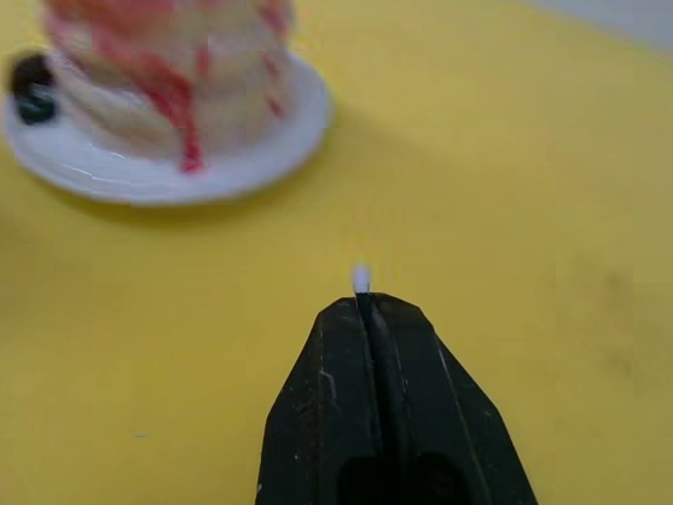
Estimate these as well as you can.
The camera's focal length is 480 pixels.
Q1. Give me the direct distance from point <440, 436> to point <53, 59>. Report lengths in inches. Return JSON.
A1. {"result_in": 6.4}

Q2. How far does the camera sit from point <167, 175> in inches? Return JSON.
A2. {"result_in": 6.0}

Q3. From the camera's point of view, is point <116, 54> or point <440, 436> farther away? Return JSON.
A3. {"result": "point <116, 54>"}

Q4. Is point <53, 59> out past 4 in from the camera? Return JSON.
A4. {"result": true}

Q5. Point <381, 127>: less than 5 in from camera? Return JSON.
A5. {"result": false}

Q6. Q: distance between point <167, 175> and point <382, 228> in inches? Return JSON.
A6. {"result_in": 3.0}

